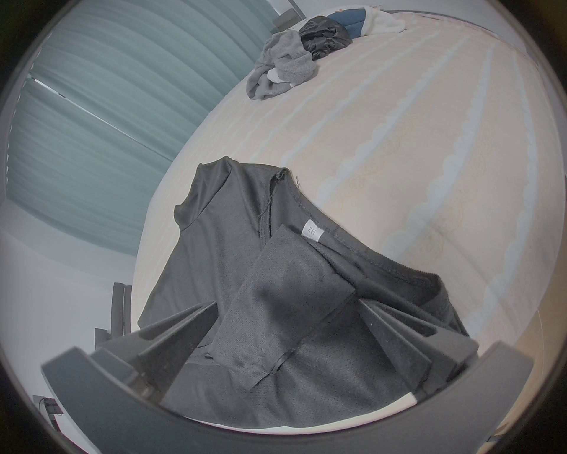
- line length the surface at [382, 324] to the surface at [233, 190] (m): 0.23
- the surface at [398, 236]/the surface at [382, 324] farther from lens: surface at [398, 236]
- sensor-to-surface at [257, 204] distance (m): 0.18
